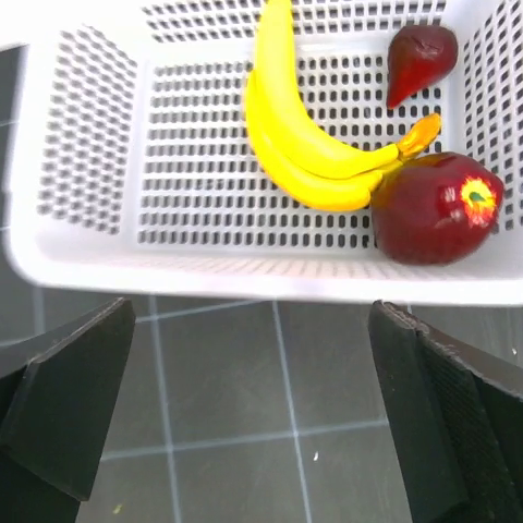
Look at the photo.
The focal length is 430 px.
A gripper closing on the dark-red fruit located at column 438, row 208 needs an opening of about 76 mm.
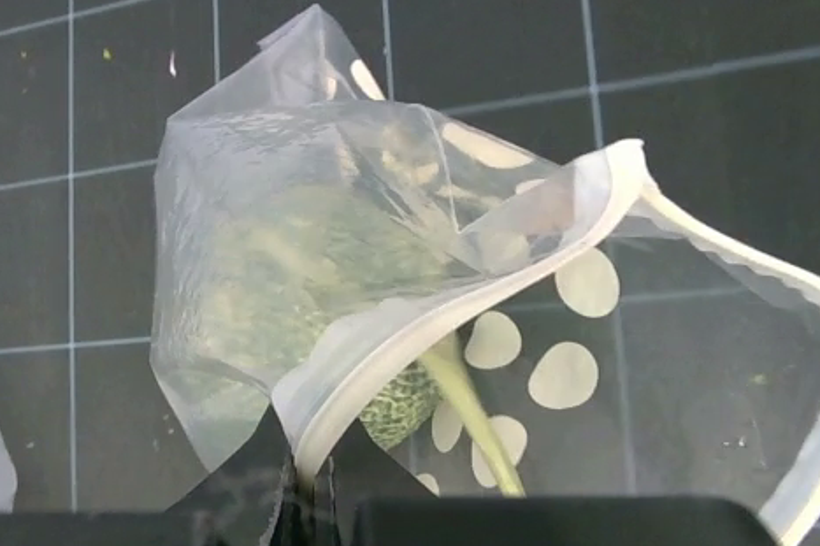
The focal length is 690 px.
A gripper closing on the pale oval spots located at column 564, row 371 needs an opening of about 29 mm.
